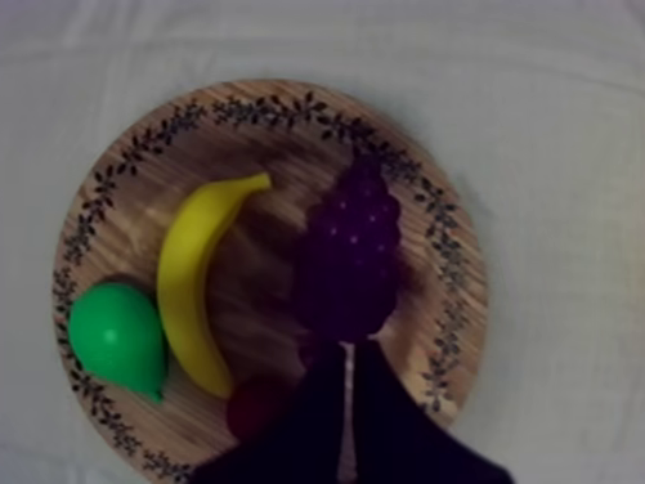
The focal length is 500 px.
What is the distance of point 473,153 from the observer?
1.058 feet

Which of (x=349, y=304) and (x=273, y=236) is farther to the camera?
(x=273, y=236)

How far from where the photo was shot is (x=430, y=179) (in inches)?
12.28

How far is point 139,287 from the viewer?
0.330 m

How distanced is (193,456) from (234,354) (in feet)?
0.271

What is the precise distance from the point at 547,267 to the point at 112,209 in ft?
0.998

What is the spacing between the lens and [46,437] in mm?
335

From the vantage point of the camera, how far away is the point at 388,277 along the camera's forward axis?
0.287m

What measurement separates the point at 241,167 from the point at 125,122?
0.096 m

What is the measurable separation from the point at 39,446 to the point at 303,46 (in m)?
0.369

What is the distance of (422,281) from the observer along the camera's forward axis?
315 mm

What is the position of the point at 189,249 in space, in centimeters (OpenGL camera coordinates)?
(-8.0, -0.4, -29.7)

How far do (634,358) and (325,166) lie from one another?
0.270 meters

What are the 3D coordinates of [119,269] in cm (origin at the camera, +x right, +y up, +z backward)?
(-14.3, -1.9, -32.9)

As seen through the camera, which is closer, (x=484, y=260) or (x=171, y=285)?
(x=171, y=285)

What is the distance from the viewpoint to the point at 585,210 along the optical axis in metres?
0.319

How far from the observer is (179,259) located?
295mm

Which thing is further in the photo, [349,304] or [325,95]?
[325,95]

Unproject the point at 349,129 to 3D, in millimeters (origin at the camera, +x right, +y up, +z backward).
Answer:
(17, 72, -315)

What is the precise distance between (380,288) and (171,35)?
233 millimetres

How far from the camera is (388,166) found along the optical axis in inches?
12.35
